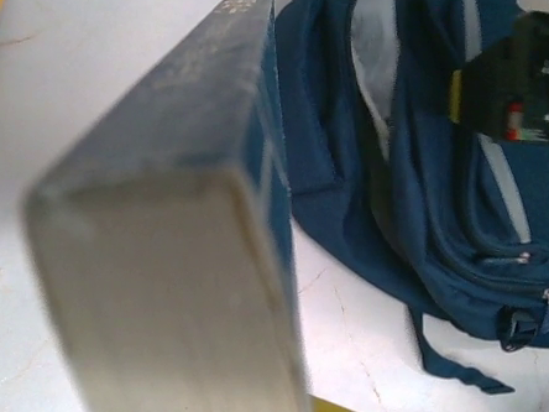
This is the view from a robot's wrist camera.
How much distance separates the camera from the point at <423, 12>?
0.38 metres
What's the camera depth reading for the point at <395, 231>?
0.36 metres
How far is the point at <402, 397> from where the picture was taken?
0.41 metres
What's the depth of the point at <76, 17> in this frame?
0.33 metres
Which is more close to camera, the point at <444, 382> or the point at <71, 9>?
the point at <71, 9>
Is the gap between the camera and the point at <297, 48> smaller than 0.2 metres? Yes or no?
no
